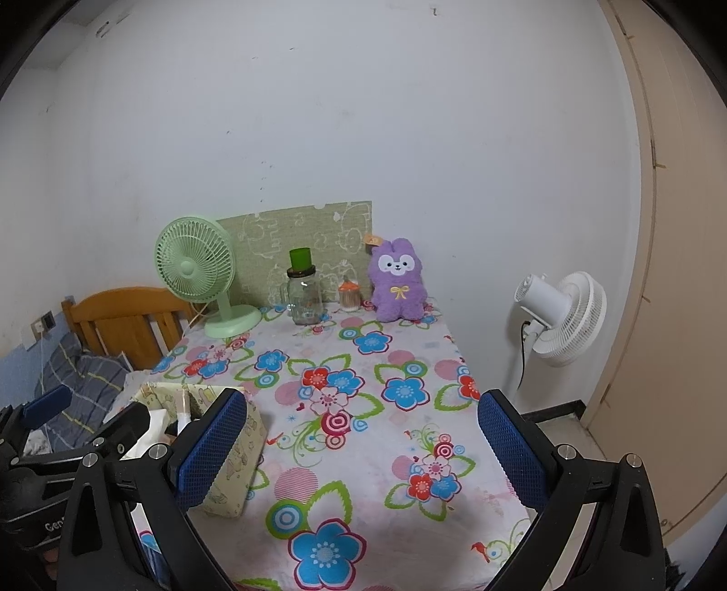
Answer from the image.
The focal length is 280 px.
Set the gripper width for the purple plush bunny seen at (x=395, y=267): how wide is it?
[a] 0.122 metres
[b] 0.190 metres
[a]
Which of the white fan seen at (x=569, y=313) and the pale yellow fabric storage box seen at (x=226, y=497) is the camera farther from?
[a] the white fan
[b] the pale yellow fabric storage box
[a]
